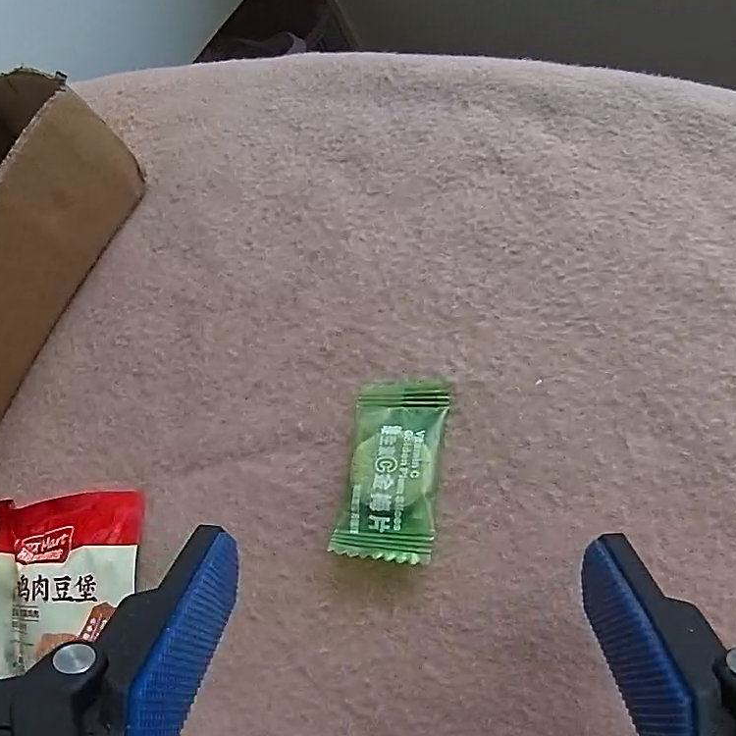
more distant of the cardboard box at (17, 163) / the small green candy packet: the cardboard box
the small green candy packet width estimate: 2.1 centimetres
